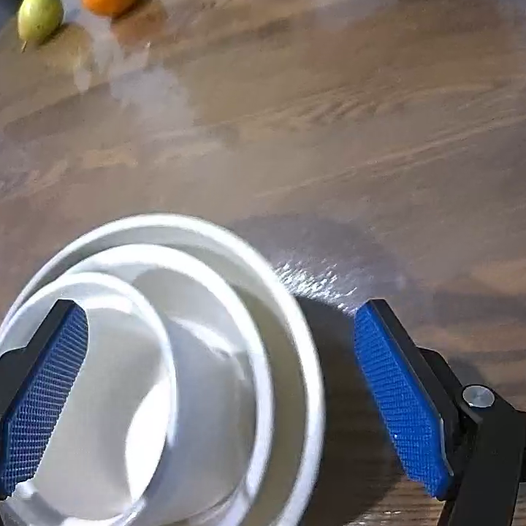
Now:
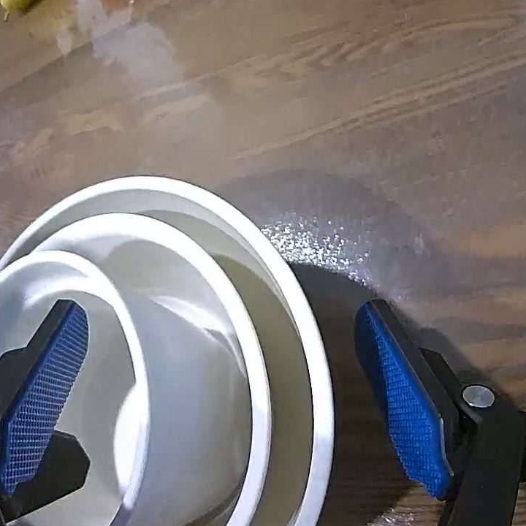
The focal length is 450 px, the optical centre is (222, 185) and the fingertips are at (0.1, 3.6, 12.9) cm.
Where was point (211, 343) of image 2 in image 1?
[220, 361]
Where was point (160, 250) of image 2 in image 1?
[180, 278]
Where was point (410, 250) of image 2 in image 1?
[393, 287]
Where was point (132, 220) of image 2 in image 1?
[155, 251]
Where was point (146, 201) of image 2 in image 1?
[166, 235]
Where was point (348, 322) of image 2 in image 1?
[338, 348]
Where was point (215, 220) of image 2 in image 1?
[229, 254]
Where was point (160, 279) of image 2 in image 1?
[177, 304]
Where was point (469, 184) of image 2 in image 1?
[445, 231]
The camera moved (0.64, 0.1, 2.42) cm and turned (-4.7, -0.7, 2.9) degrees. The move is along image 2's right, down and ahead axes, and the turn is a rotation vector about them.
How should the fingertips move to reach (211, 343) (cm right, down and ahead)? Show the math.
Match in image 1: (220, 361)
Lens distortion: too large to triangulate
Estimated depth ≈ 11.5 cm
Right of the camera ≈ -0.3 cm
Down from the camera ≈ 4.2 cm
Offset = (right, down, depth) - fingertips = (-0.3, 4.2, 11.5) - (0.1, 3.6, 12.9) = (-0.4, 0.6, -1.4) cm
Would closing now pinch that exact spot? yes
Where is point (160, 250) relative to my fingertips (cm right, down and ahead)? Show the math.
Match in image 1: (180, 278)
Lens distortion: small
With the camera's turn undone = (180, 278) rotated by (4.7, 0.7, -2.9) degrees = (190, 242)
Disparity in x = 190 - 160 = 30 px
Pixels from centre = 190 - 222 = -32 px
Depth = (focal length * move right - pixels from centre * move ahead) / disparity = (450 * 0.64 - (-32) * 2.42) / 30 = (288 - (-77.44)) / 30 = 365.44 / 30 = 12.2 cm
Right of the camera = (x - centre x) * depth / focal length = (160 - 222) * 12.2 / 450 = -1.7 cm
Down from the camera = (y - centre y) * depth / focal length = (250 - 185) * 12.2 / 450 = 1.8 cm
Offset = (right, down, depth) - fingertips = (-1.7, 1.8, 12.2) - (0.1, 3.6, 12.9) = (-1.8, -1.8, -0.7) cm
Would closing now pinch that exact spot? no
